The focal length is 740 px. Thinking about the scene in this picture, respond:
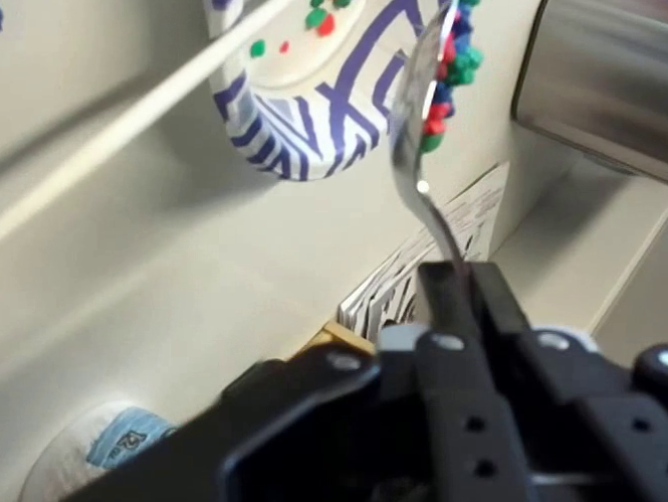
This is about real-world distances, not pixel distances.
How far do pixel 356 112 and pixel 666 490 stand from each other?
21.3cm

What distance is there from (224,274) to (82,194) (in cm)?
9.5

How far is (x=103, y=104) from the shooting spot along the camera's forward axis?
210 millimetres

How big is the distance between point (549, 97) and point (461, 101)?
3.81 inches

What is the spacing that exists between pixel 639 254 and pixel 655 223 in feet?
0.179

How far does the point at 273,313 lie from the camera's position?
0.359m

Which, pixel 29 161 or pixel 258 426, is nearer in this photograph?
pixel 258 426

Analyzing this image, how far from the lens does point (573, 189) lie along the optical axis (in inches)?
29.47

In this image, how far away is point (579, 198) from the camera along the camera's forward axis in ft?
2.420

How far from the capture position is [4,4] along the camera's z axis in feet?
0.563

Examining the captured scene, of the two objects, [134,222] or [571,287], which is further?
[571,287]

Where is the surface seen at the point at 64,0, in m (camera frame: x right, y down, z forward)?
(-0.068, -0.063, 0.184)

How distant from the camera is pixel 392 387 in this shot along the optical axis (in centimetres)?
12.4

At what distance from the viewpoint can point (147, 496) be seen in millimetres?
90

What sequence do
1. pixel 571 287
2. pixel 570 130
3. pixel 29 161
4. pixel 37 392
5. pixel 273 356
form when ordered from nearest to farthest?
pixel 29 161 → pixel 37 392 → pixel 273 356 → pixel 570 130 → pixel 571 287

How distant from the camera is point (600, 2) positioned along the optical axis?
0.457 metres

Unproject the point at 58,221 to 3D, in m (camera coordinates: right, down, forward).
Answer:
(-0.081, -0.009, 0.217)
